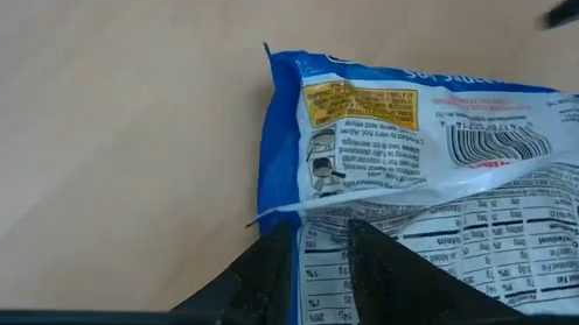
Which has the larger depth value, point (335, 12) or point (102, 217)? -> Point (335, 12)
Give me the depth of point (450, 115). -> Roughly 5.4 in
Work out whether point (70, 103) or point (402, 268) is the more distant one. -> Point (70, 103)
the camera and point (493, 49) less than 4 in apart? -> No
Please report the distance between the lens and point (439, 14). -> Roughly 6.7 in
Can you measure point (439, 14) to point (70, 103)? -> Roughly 6.1 in
